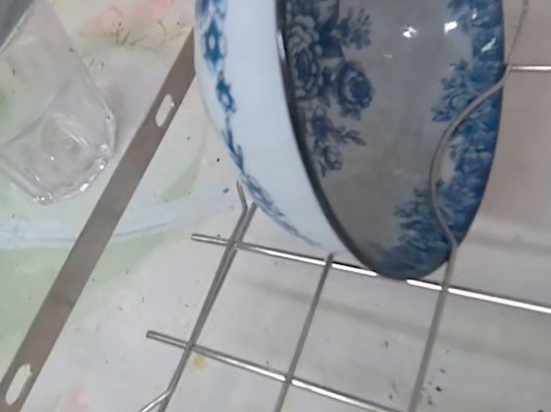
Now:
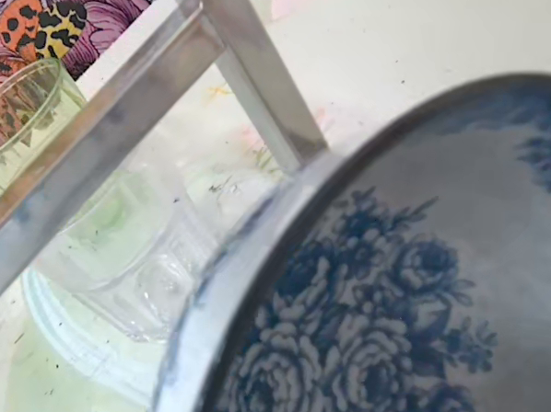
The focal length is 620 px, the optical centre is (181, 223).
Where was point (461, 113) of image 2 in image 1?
out of view
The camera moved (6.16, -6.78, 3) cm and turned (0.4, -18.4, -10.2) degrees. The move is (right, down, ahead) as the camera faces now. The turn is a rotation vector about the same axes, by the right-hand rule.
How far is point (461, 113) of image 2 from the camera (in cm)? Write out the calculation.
Match in image 1: out of view, so can't triangulate
Depth ≈ 9.9 cm
